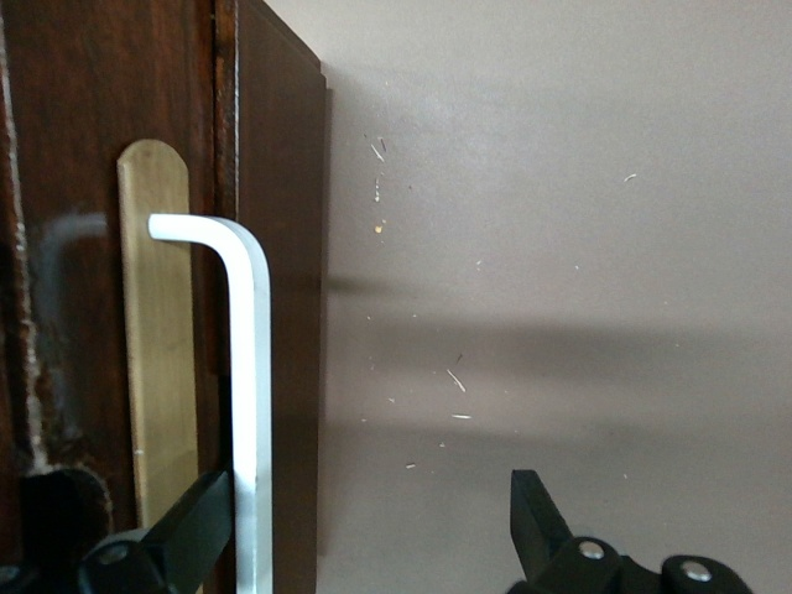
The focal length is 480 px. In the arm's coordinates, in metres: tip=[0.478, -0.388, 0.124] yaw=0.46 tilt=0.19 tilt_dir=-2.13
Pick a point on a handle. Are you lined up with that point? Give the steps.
Handle: at (248, 371)
Going straight down, the gripper lands at: (418, 364)
Offset right in the picture: about -0.027 m
Offset up in the picture: about 0.048 m
Picture right, in the arm's axes = (cos(yaw), sin(yaw)) = (cos(0.46), sin(0.46)) = (0.896, 0.444)
Picture up, in the arm's axes = (-sin(yaw), cos(yaw)) = (-0.444, 0.896)
Move = offset right * picture right + offset up * picture up = -0.027 * (0.896, 0.444) + 0.048 * (-0.444, 0.896) = (-0.046, 0.031) m
Goal = tip + move = (0.478, -0.388) + (-0.046, 0.031) = (0.432, -0.357) m
Length of the move = sqrt((-0.046)^2 + 0.031^2) = 0.055 m
Lined up (within 0.02 m)? 0.055 >= 0.02, so no
